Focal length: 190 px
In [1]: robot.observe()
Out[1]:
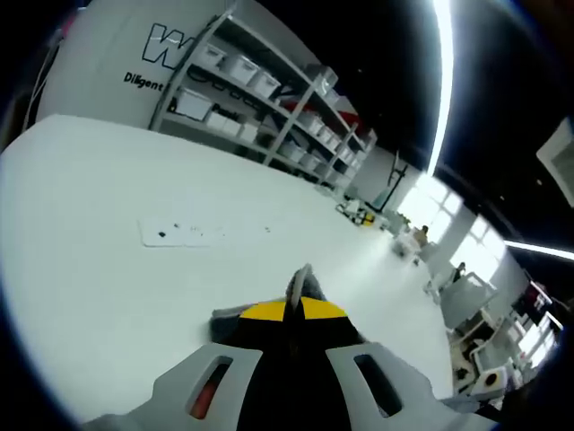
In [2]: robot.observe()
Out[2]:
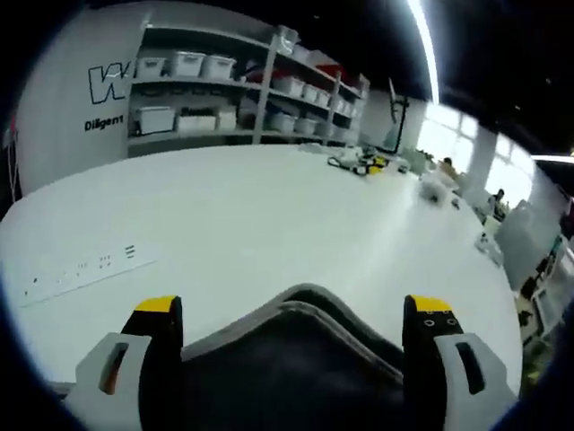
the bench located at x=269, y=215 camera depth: 1 ft
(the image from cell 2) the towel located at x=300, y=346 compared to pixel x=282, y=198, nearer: The towel located at x=300, y=346
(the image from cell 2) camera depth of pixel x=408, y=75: 10 ft
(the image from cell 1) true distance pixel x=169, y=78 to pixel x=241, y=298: 8 ft
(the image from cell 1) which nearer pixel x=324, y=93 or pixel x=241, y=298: Pixel x=241, y=298
